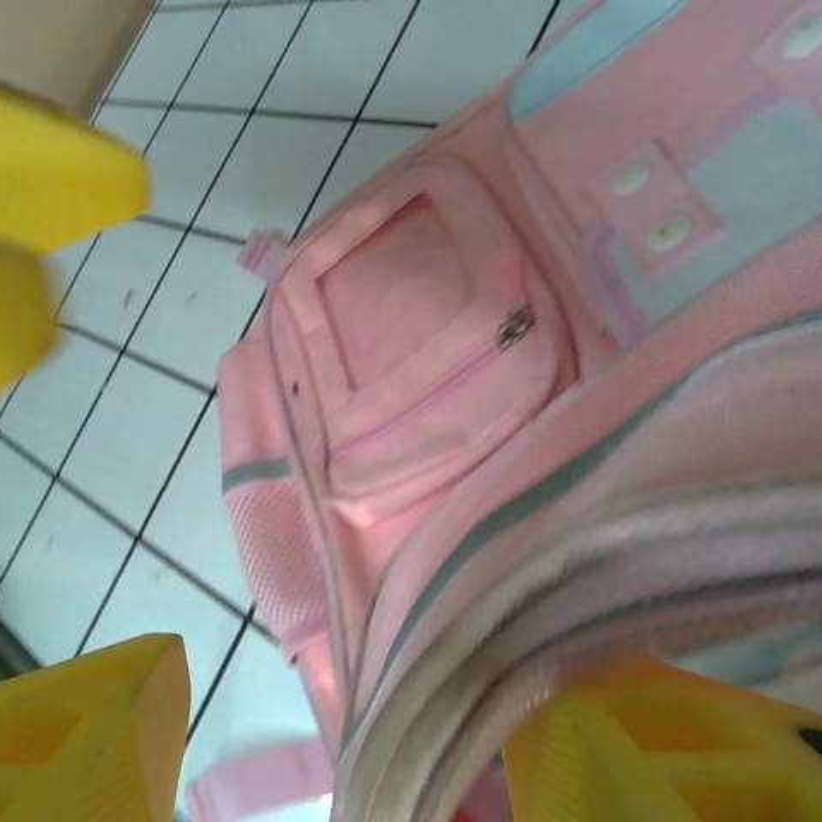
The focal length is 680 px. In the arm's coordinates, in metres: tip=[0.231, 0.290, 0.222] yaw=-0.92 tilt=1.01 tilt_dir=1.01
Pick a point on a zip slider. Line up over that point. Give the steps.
Zip slider: pixel (518, 324)
Going straight down, the gripper lands at: (608, 714)
Gap right in the picture ~ 0.006 m, after correcting for the viewing angle (in raw pixels, the point is left of the landing spot)
Gap up in the picture ~ 0.129 m
Picture right, in the arm's axes = (cos(yaw), sin(yaw)) = (cos(-0.92), sin(-0.92)) = (0.606, -0.796)
Picture up, in the arm's axes = (-sin(yaw), cos(yaw)) = (0.796, 0.606)
Move = gap right * picture right + gap up * picture up = 0.006 * (0.606, -0.796) + 0.129 * (0.796, 0.606) = (0.106, 0.073) m
Target = tip + move = (0.231, 0.290) + (0.106, 0.073) = (0.337, 0.363) m
Length of the move = sqrt(0.106**2 + 0.073**2) = 0.129 m
Lined up to begin with (within 0.02 m)? 0.129 >= 0.02, so no
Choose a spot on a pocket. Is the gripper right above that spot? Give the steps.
Pocket: pixel (434, 343)
Going straight down, the gripper lands at: (608, 714)
Gap right in the picture ~ -0.030 m
Gap up in the picture ~ 0.139 m
Picture right, in the arm's axes = (cos(yaw), sin(yaw)) = (cos(-0.92), sin(-0.92)) = (0.606, -0.796)
Picture up, in the arm's axes = (-sin(yaw), cos(yaw)) = (0.796, 0.606)
Move = gap right * picture right + gap up * picture up = -0.030 * (0.606, -0.796) + 0.139 * (0.796, 0.606) = (0.092, 0.108) m
Target = tip + move = (0.231, 0.290) + (0.092, 0.108) = (0.323, 0.398) m
Length of the move = sqrt(0.092**2 + 0.108**2) = 0.142 m
Lined up (within 0.02 m)? 0.142 >= 0.02, so no
